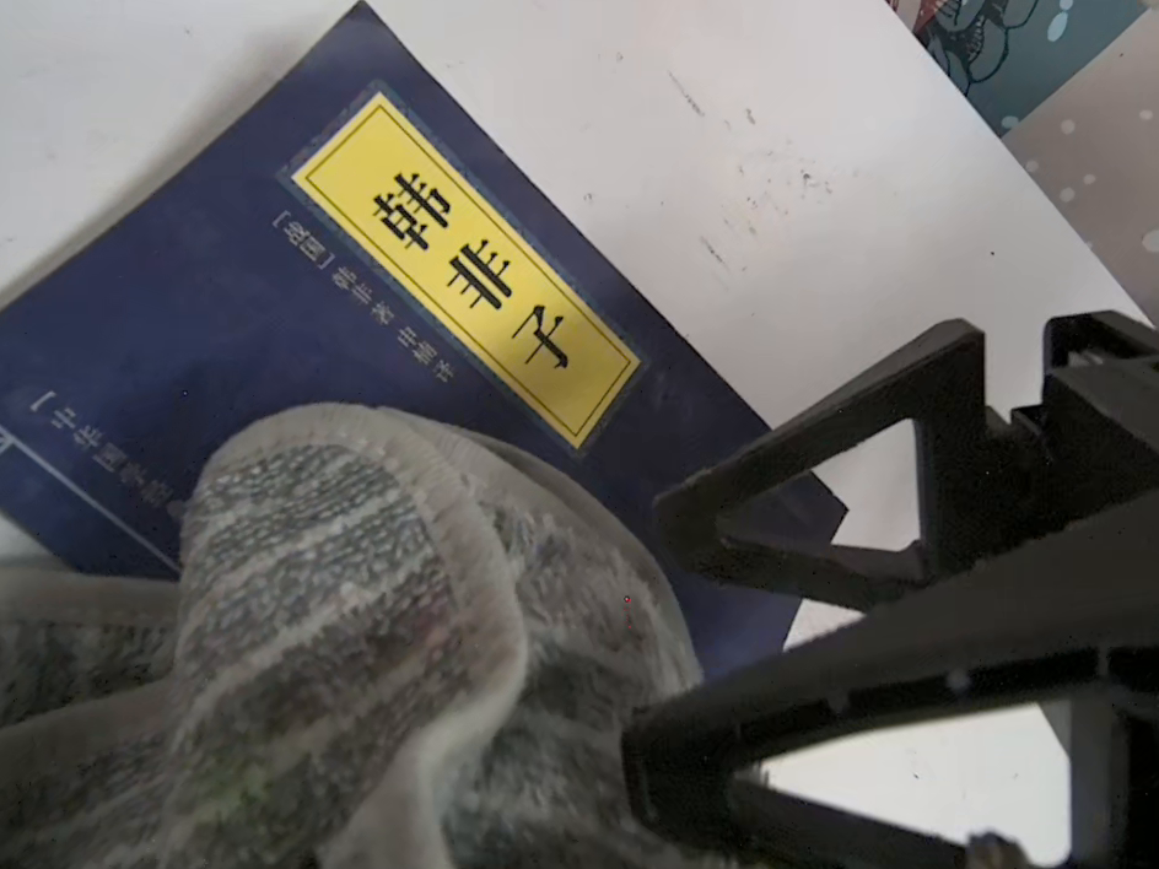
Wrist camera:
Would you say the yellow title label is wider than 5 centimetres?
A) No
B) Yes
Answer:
A
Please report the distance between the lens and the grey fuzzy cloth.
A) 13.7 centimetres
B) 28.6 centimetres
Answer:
A
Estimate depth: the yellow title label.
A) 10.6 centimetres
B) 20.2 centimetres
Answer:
B
